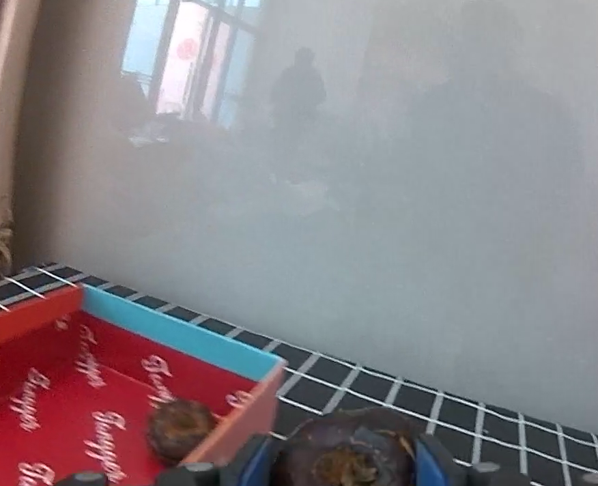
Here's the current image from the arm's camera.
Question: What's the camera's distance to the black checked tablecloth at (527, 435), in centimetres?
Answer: About 37.7 centimetres

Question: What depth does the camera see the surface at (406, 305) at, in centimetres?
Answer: About 47.2 centimetres

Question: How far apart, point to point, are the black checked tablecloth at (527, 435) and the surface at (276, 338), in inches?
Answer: About 10.5 inches

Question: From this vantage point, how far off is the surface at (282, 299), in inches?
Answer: About 20.2 inches

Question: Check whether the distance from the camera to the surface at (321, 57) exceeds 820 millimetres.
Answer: No

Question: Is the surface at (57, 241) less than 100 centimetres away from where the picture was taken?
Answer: Yes

